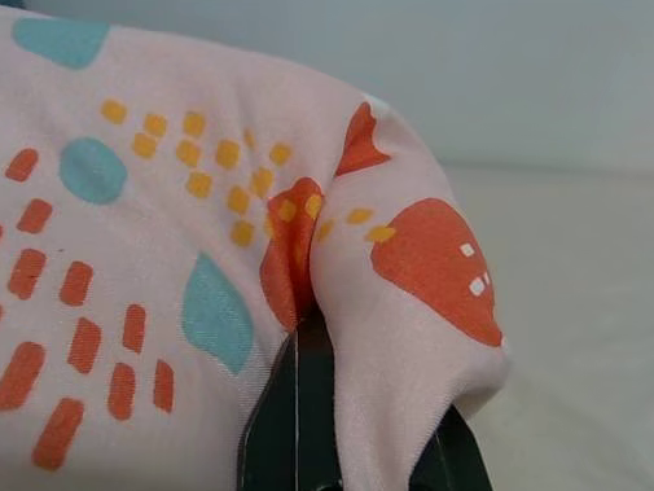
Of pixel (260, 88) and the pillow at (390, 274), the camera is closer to the pillow at (390, 274).
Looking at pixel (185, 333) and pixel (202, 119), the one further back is pixel (202, 119).
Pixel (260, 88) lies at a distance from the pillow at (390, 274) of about 50 millimetres.
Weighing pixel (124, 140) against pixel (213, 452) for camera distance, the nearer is pixel (213, 452).
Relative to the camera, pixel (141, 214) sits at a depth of 83 millimetres.
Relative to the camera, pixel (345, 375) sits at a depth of 71 millimetres.
